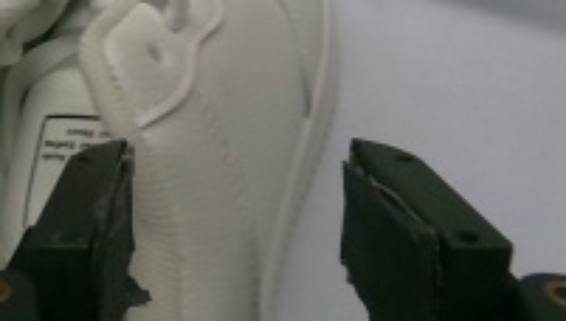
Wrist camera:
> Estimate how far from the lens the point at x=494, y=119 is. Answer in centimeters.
It's about 23.0 cm away.
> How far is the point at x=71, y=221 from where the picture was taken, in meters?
0.075 m or so.
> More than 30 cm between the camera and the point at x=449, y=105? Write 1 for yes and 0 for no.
0
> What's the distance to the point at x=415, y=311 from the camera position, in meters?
Estimated at 0.081 m.
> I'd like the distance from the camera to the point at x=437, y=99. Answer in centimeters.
The camera is 23.5 cm from the point at x=437, y=99.
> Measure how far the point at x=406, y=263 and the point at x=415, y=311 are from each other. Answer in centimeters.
roughly 0.6 cm
